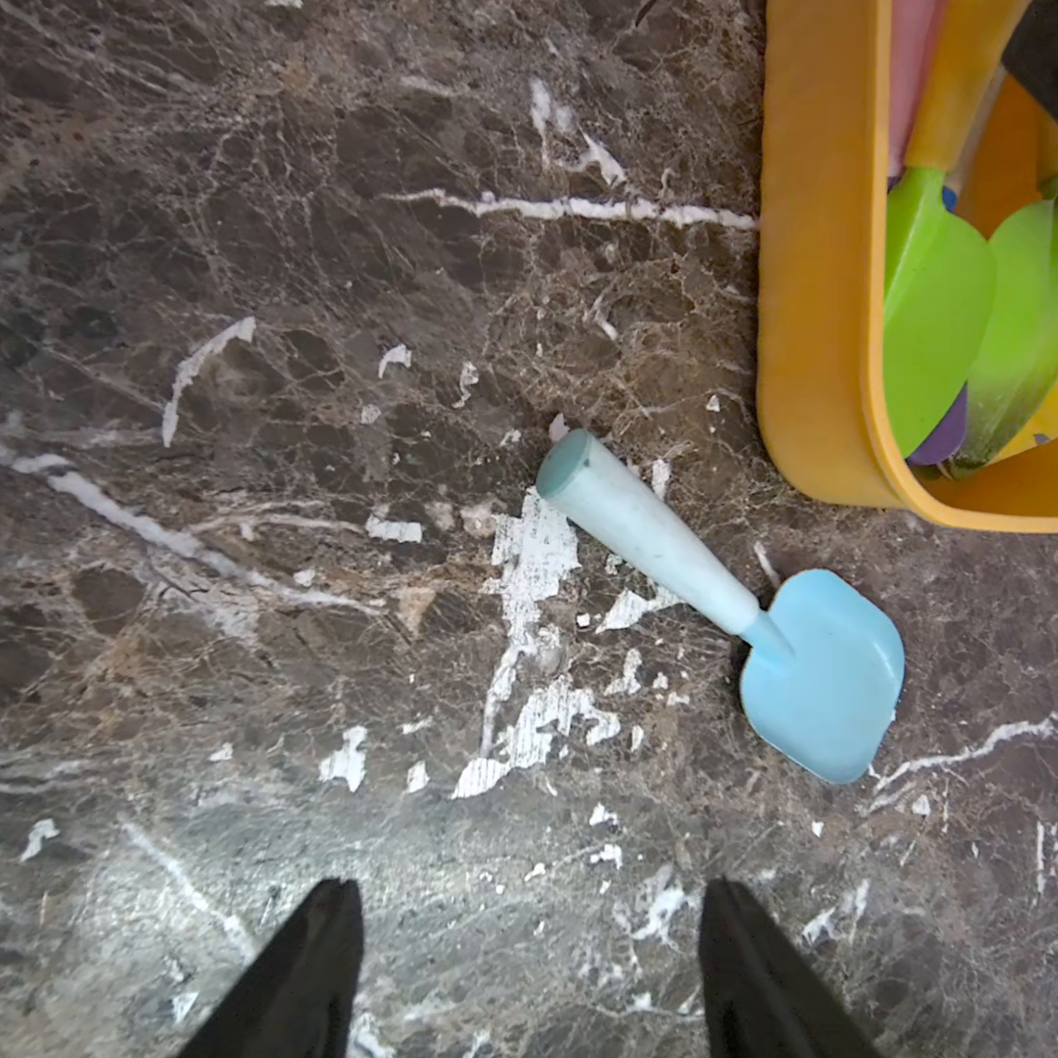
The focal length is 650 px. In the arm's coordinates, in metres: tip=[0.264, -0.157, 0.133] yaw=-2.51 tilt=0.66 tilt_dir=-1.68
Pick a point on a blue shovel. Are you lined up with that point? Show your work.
Blue shovel: pixel (822, 673)
Where the gripper would land if lowered straight down: (351, 719)
Error right in the picture: about 0.189 m
Error up in the picture: about 0.001 m
Picture right, in the arm's axes = (cos(yaw), sin(yaw)) = (cos(-2.51), sin(-2.51)) = (-0.807, -0.590)
Picture up, in the arm's axes = (-sin(yaw), cos(yaw)) = (0.590, -0.807)
Move = error right * picture right + error up * picture up = 0.189 * (-0.807, -0.590) + 0.001 * (0.590, -0.807) = (-0.152, -0.112) m
Goal = tip + move = (0.264, -0.157) + (-0.152, -0.112) = (0.112, -0.269) m
Length of the move = sqrt((-0.152)^2 + (-0.112)^2) = 0.189 m
Lined up (within 0.02 m)? 0.189 >= 0.02, so no
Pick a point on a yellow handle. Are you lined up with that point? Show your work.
Yellow handle: pixel (969, 26)
Where the gripper would land if lowered straight down: (351, 719)
Error right in the picture: about 0.199 m
Error up in the picture: about 0.223 m
Picture right, in the arm's axes = (cos(yaw), sin(yaw)) = (cos(-2.51), sin(-2.51)) = (-0.807, -0.590)
Picture up, in the arm's axes = (-sin(yaw), cos(yaw)) = (0.590, -0.807)
Move = error right * picture right + error up * picture up = 0.199 * (-0.807, -0.590) + 0.223 * (0.590, -0.807) = (-0.029, -0.297) m
Goal = tip + move = (0.264, -0.157) + (-0.029, -0.297) = (0.235, -0.454) m
Length of the move = sqrt((-0.029)^2 + (-0.297)^2) = 0.298 m
Lined up (within 0.02 m)? 0.298 >= 0.02, so no
